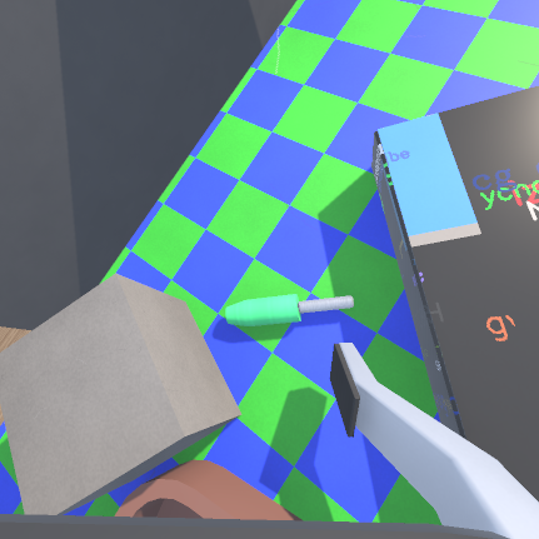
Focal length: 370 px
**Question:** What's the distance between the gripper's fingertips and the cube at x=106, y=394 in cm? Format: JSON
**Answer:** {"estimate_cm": 2.1}

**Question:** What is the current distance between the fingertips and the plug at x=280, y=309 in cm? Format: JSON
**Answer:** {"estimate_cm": 4.2}

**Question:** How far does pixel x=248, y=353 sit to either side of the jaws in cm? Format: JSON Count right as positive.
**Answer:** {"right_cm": 2.8}

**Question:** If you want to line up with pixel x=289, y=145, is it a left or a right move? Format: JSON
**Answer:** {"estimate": "right"}

